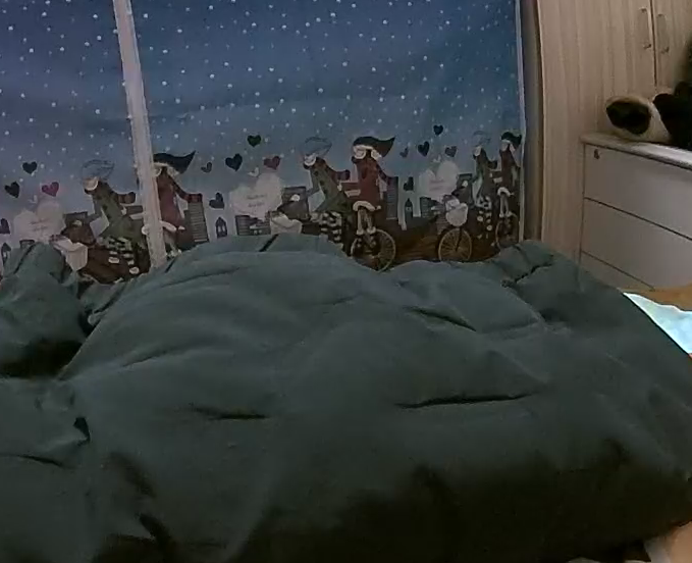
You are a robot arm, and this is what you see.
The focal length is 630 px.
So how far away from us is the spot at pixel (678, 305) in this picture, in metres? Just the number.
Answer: 0.787
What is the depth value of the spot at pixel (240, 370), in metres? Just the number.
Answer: 0.287
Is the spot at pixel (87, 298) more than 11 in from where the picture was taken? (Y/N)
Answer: Y
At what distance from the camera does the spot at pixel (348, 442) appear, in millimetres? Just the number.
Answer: 263
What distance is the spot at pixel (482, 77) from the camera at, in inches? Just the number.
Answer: 48.3
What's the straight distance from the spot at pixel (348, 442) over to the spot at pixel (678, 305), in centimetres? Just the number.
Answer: 70.2
